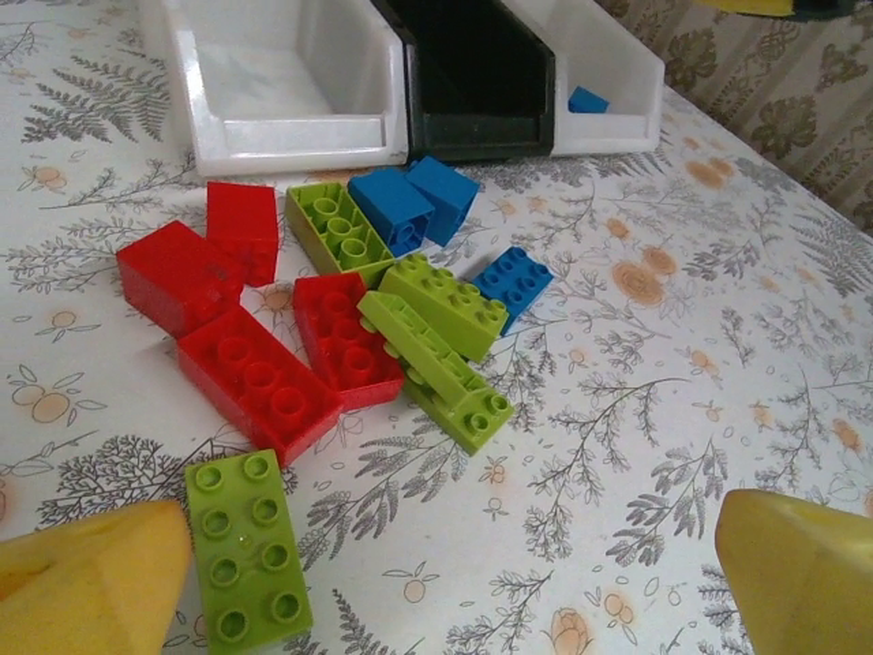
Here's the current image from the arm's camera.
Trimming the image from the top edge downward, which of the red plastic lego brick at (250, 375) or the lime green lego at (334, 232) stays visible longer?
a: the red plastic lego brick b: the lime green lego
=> a
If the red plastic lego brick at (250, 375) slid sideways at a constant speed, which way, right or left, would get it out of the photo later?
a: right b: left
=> a
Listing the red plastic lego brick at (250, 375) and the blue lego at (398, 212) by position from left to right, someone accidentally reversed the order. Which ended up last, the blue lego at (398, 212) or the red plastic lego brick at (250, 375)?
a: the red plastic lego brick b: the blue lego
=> a
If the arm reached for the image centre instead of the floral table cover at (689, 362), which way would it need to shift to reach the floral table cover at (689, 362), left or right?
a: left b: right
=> b
